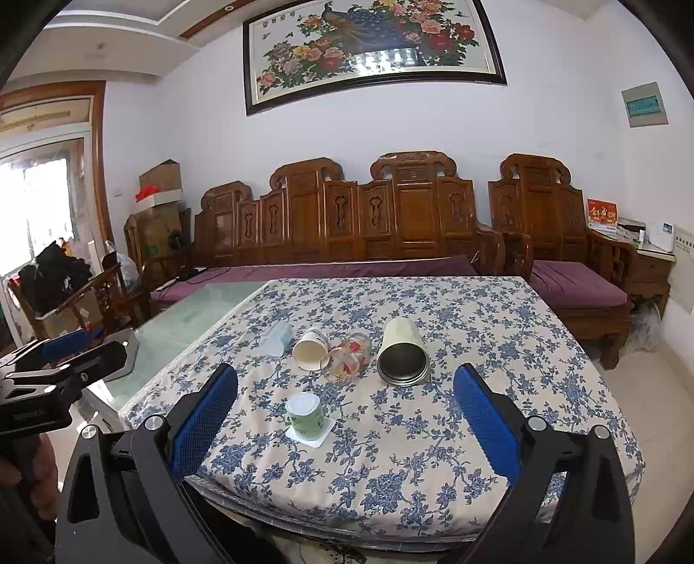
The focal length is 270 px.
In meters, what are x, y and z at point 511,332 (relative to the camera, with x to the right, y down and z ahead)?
(0.389, 0.095, 0.535)

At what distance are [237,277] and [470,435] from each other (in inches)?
62.49

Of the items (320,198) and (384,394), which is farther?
(320,198)

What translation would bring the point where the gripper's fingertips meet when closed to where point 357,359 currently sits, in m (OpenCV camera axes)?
(0.019, 0.083, 0.343)

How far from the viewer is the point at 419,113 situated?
133.0 centimetres

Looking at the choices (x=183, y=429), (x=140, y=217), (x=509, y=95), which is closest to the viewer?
(x=183, y=429)

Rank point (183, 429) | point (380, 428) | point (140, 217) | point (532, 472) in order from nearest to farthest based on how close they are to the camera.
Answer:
point (532, 472) < point (183, 429) < point (380, 428) < point (140, 217)

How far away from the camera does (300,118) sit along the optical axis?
4.977ft

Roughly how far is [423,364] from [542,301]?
49.6 centimetres

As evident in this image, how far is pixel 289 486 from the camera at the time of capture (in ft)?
0.912

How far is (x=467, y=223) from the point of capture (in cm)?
140.5

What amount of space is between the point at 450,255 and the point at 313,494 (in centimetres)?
144.4

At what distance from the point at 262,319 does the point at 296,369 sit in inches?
10.72

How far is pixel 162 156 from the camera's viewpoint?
6.223 ft

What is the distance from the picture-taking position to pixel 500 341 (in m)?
0.515

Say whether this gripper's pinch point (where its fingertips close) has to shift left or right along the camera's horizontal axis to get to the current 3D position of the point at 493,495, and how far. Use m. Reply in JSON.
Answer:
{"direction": "right", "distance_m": 0.181}

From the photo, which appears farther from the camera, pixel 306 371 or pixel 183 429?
pixel 306 371

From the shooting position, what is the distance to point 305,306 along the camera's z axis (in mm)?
805

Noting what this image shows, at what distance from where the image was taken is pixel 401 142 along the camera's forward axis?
56.32 inches

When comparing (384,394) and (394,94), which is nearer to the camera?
(384,394)

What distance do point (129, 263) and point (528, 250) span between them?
2.456 m

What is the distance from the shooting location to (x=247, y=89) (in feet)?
4.836

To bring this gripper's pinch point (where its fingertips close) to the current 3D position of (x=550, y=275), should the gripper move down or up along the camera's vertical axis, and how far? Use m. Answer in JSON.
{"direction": "up", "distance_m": 0.119}

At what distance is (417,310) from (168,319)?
86.0cm

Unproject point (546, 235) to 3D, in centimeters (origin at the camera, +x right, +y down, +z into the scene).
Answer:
(120.8, -34.4, 125.2)

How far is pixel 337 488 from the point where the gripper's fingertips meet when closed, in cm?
25.8

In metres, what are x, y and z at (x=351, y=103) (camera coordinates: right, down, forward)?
(0.034, -1.219, 1.407)
